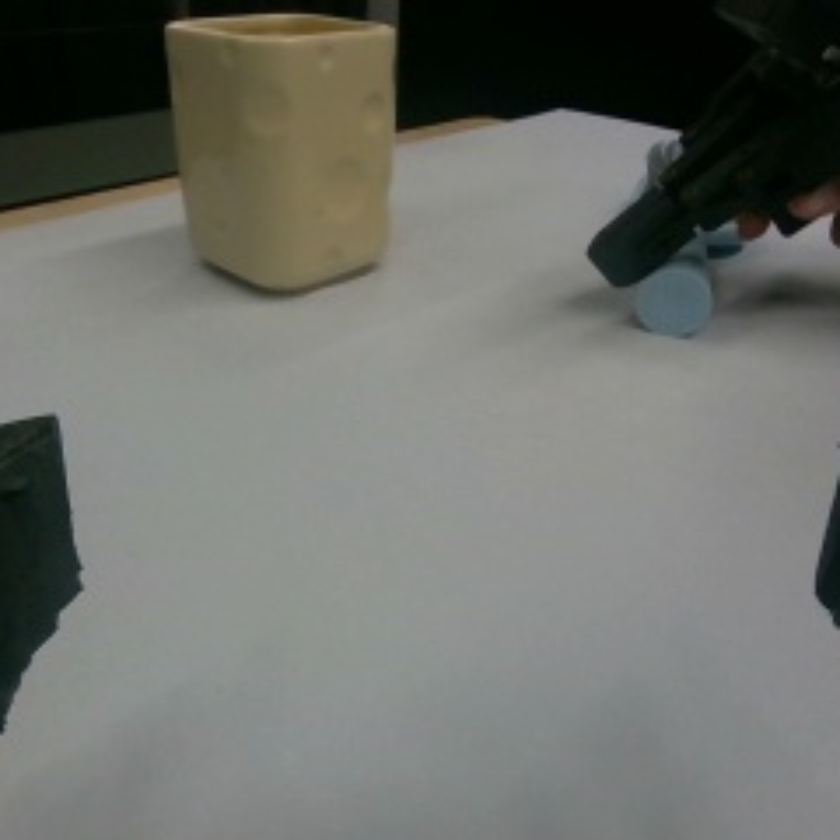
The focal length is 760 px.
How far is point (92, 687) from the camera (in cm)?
17.5
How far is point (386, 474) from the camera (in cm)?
24.5
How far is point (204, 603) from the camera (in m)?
0.198
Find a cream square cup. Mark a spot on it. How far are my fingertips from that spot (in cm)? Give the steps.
Where the fingertips would meet: at (439, 471), depth ≈ 11.4 cm
Cream square cup: at (278, 78), depth ≈ 30.6 cm
Ahead = object depth - fingertip depth = 30.6 - 11.4 = 19.2 cm
Right of the fingertips ≈ -4.9 cm
Down from the fingertips ≈ -14.6 cm
Straight-line distance = √(ahead² + right² + down²) = √(19.2² + (-4.9)² + (-14.6)²) = 24.6 cm
